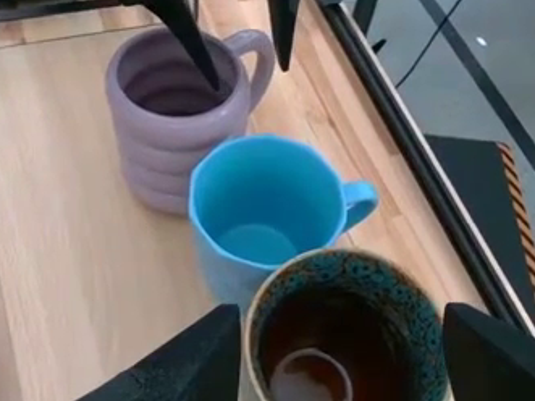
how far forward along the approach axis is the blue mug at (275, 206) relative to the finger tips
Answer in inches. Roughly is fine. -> 10
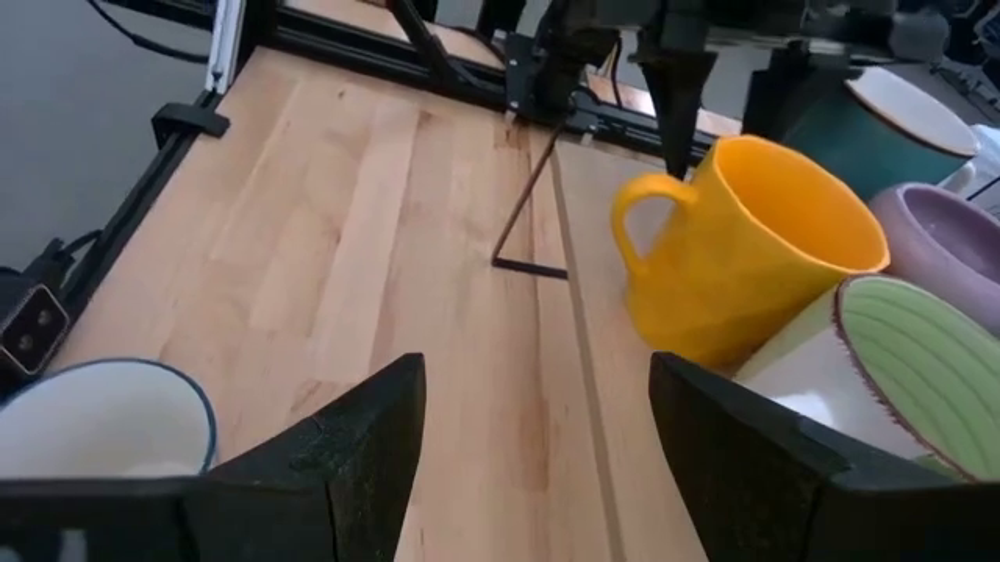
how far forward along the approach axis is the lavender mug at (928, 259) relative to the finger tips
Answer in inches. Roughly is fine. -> 5
